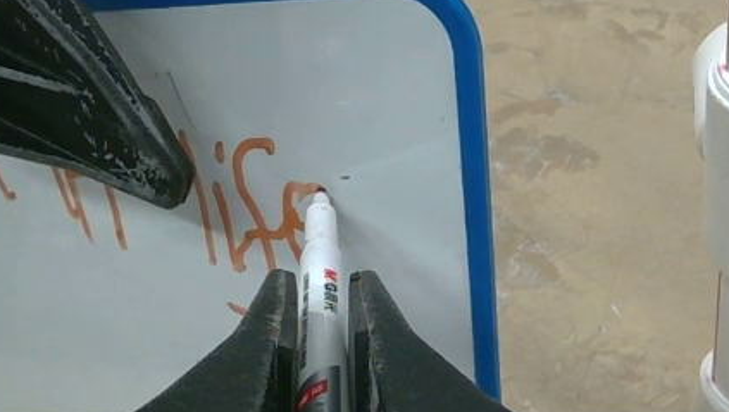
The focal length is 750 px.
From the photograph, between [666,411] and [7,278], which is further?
[666,411]

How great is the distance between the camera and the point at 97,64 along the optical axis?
167 millimetres

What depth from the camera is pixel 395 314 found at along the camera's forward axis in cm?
13.3

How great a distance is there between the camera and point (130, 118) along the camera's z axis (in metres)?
0.173

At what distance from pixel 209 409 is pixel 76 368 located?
0.217 m

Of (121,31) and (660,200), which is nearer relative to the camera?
(121,31)

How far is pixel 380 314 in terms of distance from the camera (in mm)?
128

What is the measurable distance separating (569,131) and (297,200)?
0.888ft

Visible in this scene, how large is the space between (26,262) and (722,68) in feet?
0.772

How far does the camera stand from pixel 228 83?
20.1cm

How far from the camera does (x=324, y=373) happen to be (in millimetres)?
121

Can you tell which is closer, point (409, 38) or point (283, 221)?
point (409, 38)

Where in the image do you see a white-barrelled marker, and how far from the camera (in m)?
(317, 235), 0.178 m

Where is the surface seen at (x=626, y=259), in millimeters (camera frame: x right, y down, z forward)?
(127, 26, 369)

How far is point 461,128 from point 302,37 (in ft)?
0.149

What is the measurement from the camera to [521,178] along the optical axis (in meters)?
0.422

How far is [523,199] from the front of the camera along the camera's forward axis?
0.411m

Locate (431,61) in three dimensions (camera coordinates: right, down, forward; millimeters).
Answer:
(16, -34, 176)
